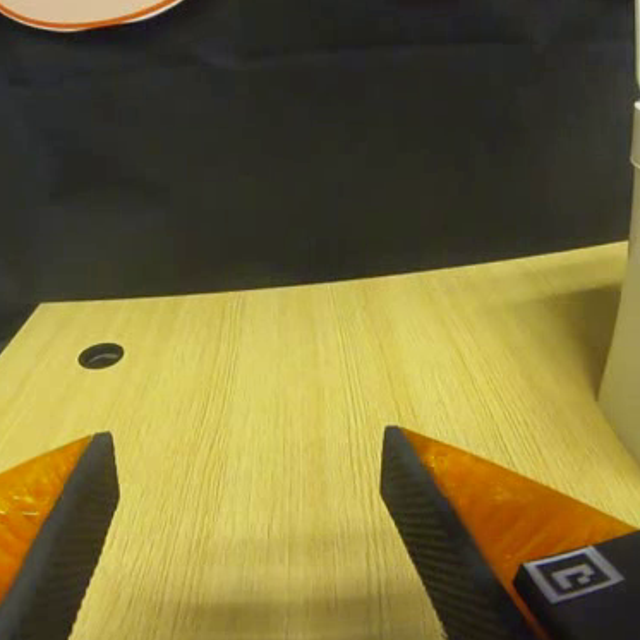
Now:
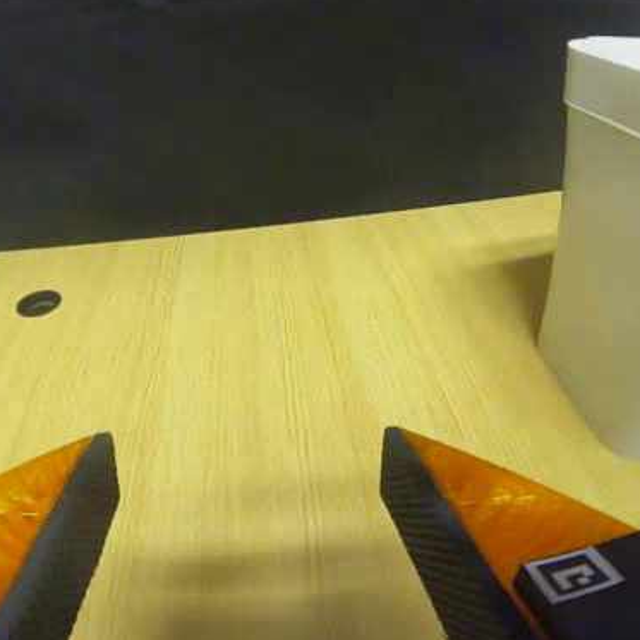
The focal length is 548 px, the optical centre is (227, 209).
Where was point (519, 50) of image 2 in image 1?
[583, 105]
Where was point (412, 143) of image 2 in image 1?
[476, 197]
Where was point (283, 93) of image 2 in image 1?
[351, 150]
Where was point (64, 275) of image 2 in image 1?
[126, 327]
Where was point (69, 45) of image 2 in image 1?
[137, 100]
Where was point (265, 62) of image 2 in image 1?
[332, 119]
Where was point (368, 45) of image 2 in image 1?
[433, 101]
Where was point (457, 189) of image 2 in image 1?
[519, 242]
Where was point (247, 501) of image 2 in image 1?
[309, 556]
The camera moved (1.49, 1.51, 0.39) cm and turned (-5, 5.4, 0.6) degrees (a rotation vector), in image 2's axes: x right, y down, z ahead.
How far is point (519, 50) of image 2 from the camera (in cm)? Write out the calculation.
In image 1: (583, 105)
Lens distortion: too large to triangulate
Depth ≈ 48.6 cm
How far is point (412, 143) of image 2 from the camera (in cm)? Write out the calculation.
In image 1: (476, 197)
Lens distortion: too large to triangulate
Depth ≈ 54.7 cm
